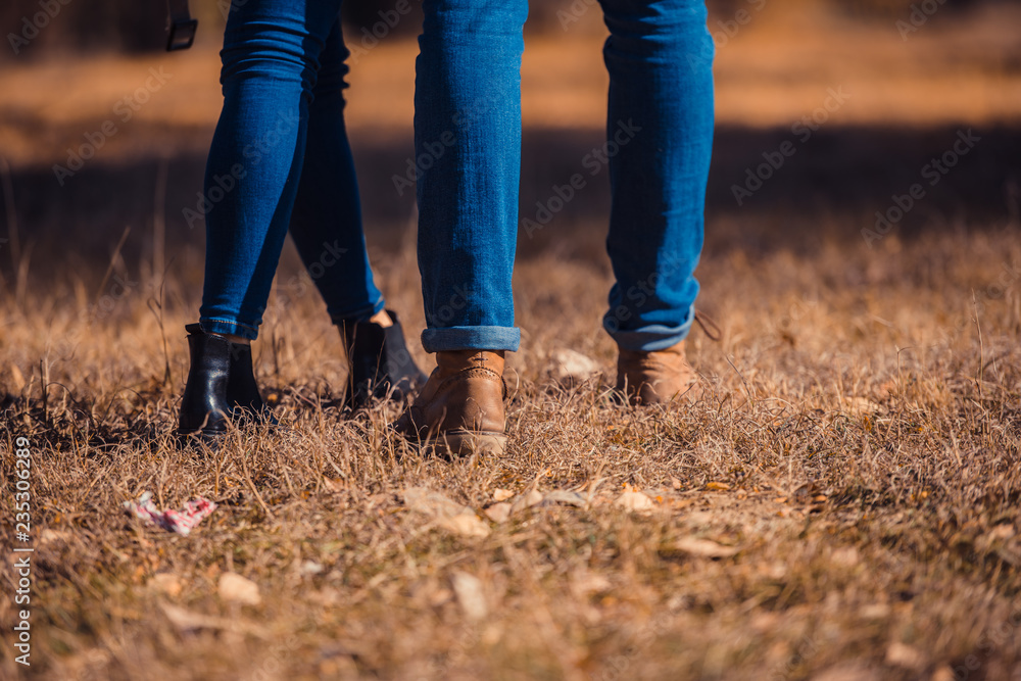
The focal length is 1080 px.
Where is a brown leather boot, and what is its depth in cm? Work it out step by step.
Position in the image: (460, 405)
Edges: (430, 445), (501, 351)
Size in pixels = sqrt((501 - 430)^2 + (445 - 351)^2) = 118 px
True size ≈ 17.9 cm
Depth = focal length * true size / size in pixels = 1080 * 17.9 / 118 = 163.8 cm
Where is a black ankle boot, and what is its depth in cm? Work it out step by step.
Position in the image: (219, 386)
Edges: (212, 334), (223, 433)
Size in pixels = sqrt((223 - 212)^2 + (433 - 334)^2) = 100 px
True size ≈ 15.4 cm
Depth = focal length * true size / size in pixels = 1080 * 15.4 / 100 = 166.3 cm
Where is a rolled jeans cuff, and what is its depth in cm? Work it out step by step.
Position in the image: (471, 339)
Edges: (422, 340), (520, 338)
Size in pixels = sqrt((520 - 422)^2 + (340 - 338)^2) = 98 px
True size ≈ 14.8 cm
Depth = focal length * true size / size in pixels = 1080 * 14.8 / 98 = 163.1 cm
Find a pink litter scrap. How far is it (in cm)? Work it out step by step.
Position in the image: (171, 515)
Edges: (125, 509), (214, 509)
Size in pixels = 214 - 125 = 89 px
True size ≈ 12.5 cm
Depth = focal length * true size / size in pixels = 1080 * 12.5 / 89 = 151.7 cm
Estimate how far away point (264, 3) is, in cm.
162.9
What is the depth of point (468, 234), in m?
1.613
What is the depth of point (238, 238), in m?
1.676
